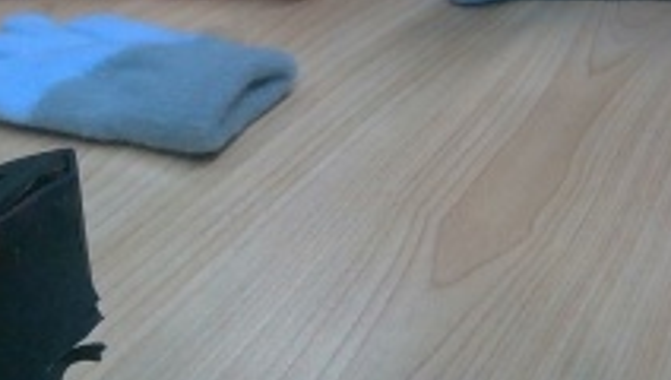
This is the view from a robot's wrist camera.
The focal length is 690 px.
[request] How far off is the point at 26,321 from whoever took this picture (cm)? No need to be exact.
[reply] Estimated at 8 cm.
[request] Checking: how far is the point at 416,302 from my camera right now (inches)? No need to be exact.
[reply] Roughly 7 in from the viewpoint.
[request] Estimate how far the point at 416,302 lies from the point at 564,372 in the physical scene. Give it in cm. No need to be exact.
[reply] About 4 cm.
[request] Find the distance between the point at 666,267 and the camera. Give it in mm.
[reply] Roughly 179 mm from the viewpoint.
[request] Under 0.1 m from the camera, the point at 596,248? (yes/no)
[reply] No
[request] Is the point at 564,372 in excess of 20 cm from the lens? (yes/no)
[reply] No
